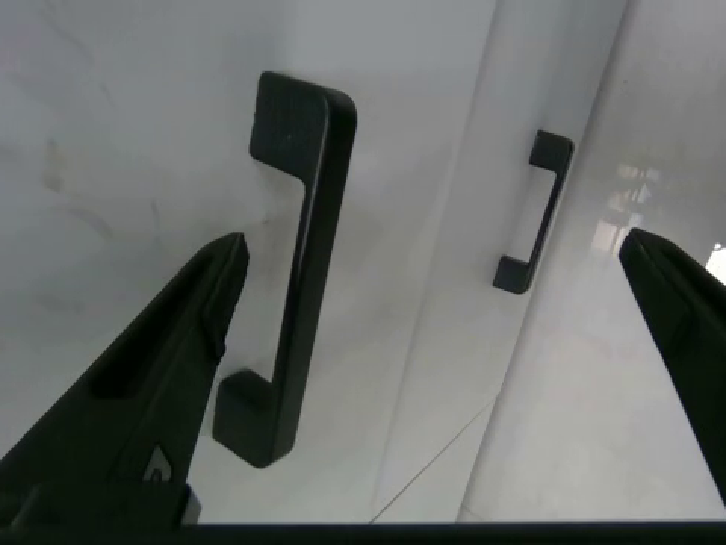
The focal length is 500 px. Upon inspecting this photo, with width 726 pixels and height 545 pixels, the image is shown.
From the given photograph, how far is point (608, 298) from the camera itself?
17.24 inches

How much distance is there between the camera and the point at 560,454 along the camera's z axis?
1.597 feet

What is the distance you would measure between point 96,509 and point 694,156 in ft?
1.497

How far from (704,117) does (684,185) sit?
5.4cm

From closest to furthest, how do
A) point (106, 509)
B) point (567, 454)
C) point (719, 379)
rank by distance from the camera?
1. point (106, 509)
2. point (719, 379)
3. point (567, 454)

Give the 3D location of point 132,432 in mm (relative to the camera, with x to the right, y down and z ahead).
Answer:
(-33, 23, 75)

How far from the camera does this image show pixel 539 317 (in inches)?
18.61

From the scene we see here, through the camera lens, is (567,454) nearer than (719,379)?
No

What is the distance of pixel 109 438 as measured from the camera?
74 millimetres

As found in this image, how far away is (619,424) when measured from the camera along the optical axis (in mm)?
449

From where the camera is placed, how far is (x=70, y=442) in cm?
7.3

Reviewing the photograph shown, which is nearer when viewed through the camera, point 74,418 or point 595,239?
point 74,418

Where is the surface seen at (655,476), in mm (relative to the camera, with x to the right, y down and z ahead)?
(271, 188, 436)

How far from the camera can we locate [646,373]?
0.428 metres

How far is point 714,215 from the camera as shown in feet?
1.246

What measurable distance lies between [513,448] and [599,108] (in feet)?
1.143

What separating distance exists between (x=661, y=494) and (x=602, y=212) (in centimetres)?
26.6

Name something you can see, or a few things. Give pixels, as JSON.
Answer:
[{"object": "black drawer handle", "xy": [309, 273]}]
